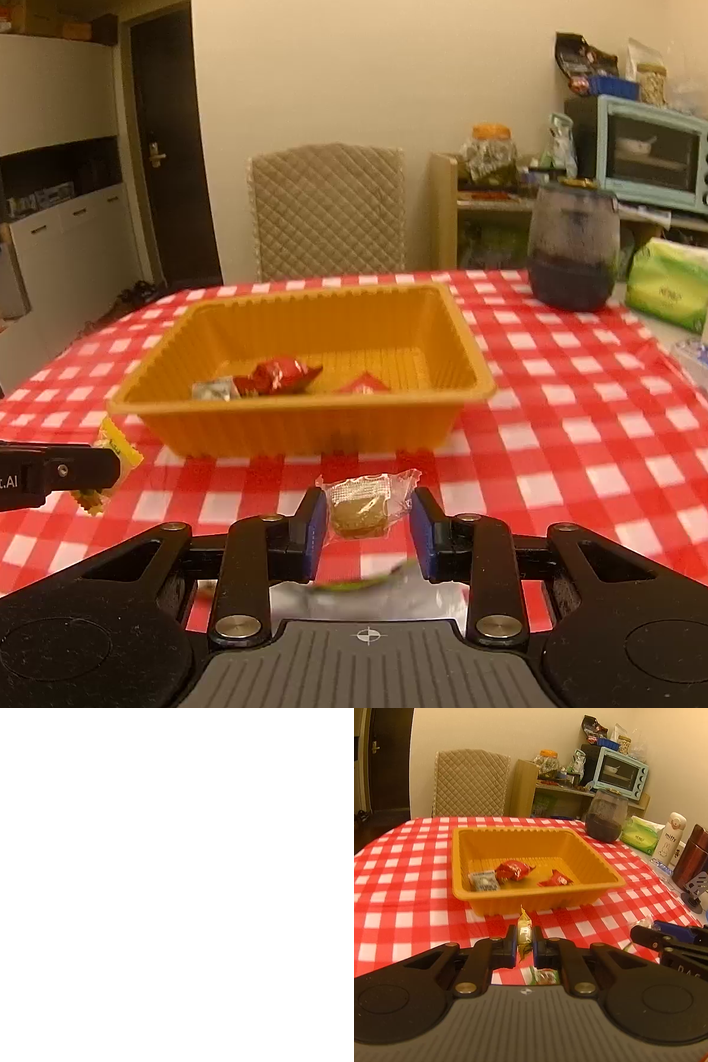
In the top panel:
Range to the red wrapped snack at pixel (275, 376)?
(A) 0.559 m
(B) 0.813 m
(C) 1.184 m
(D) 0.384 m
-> (D) 0.384 m
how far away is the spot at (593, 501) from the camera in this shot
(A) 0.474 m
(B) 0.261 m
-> (B) 0.261 m
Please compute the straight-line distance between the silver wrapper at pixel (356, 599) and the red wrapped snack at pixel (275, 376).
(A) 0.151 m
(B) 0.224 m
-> (B) 0.224 m
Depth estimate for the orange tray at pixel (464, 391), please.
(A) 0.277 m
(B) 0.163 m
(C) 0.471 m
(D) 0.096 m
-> (A) 0.277 m
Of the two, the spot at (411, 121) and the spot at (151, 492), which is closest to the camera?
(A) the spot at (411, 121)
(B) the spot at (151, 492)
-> (B) the spot at (151, 492)
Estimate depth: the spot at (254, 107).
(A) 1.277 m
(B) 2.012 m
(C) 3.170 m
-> (A) 1.277 m
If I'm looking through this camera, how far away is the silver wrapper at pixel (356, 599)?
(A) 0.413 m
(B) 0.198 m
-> (B) 0.198 m
